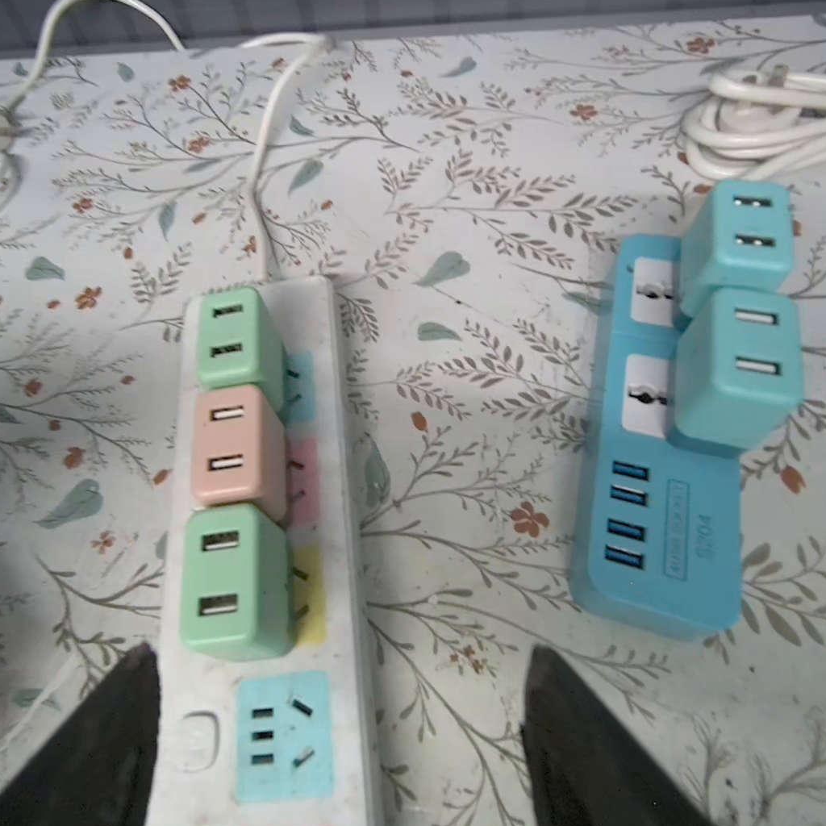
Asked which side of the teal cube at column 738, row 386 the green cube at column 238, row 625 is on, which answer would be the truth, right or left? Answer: left
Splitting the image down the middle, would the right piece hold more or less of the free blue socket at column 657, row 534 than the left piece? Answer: more
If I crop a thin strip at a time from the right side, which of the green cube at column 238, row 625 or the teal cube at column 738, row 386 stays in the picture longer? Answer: the green cube
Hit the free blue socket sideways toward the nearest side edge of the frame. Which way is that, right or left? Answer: right
